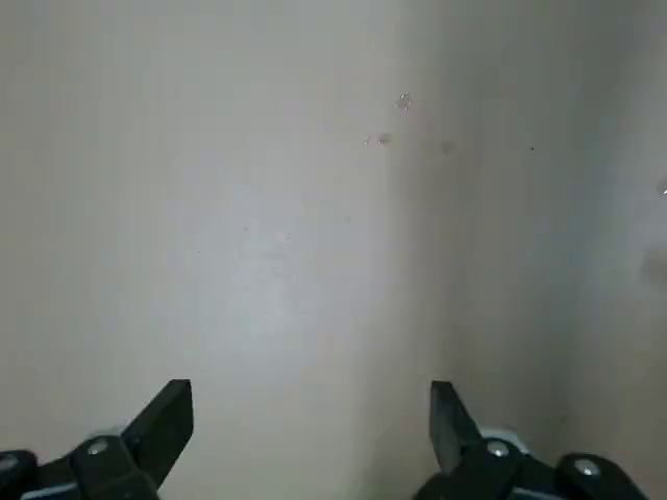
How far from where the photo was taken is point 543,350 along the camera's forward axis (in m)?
0.579

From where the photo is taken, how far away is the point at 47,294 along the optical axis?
23.33 inches

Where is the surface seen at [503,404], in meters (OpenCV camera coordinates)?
(0.251, 0.222, 0.599)

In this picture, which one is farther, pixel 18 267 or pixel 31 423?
pixel 31 423

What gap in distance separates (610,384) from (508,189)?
33.0 cm

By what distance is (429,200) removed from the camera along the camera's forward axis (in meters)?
0.543

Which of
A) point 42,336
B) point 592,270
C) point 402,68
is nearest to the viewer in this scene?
point 402,68

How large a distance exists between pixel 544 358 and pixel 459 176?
0.964ft

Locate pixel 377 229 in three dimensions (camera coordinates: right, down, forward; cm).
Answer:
(5.8, -3.6, 55.4)

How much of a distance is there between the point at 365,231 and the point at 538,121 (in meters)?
0.264

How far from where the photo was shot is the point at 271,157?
540mm

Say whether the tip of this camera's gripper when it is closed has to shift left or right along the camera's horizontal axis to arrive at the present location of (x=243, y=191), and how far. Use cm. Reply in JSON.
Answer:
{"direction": "left", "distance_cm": 11.7}

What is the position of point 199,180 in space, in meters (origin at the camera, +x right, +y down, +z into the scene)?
(-0.185, -0.102, 0.550)

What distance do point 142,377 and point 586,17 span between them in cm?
77.9

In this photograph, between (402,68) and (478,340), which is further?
(478,340)

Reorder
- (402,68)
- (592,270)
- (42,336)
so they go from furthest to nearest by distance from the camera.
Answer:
(42,336), (592,270), (402,68)

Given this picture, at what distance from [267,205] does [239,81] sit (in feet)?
0.537

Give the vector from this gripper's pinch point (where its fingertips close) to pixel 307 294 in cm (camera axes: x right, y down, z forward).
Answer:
(-3.1, 0.4, 42.1)

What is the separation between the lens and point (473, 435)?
0.348 feet

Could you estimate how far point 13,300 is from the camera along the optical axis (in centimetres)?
59.6

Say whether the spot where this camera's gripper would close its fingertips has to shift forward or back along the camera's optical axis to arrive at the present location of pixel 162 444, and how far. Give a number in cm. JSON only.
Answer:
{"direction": "back", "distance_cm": 3.8}

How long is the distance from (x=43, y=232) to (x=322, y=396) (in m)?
0.469

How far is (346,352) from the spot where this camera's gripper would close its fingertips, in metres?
0.447

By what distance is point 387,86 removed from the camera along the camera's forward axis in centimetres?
51.6

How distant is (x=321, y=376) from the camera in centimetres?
60.2

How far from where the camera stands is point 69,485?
3.51 inches
